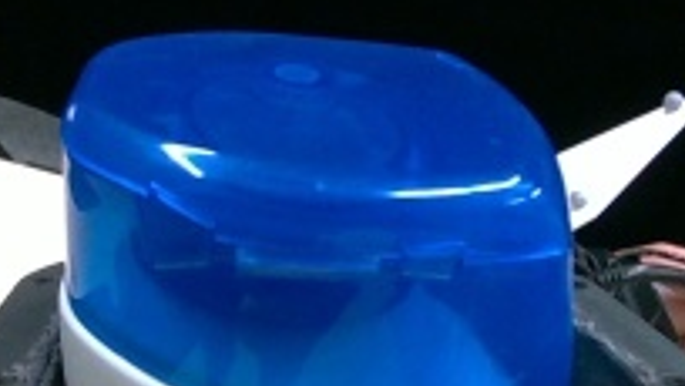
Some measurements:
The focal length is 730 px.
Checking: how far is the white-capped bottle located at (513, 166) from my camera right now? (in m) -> I can't find the white-capped bottle in this picture.
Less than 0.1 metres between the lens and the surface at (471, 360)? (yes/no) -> yes
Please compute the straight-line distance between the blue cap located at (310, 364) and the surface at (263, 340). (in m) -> roughly 0.005 metres
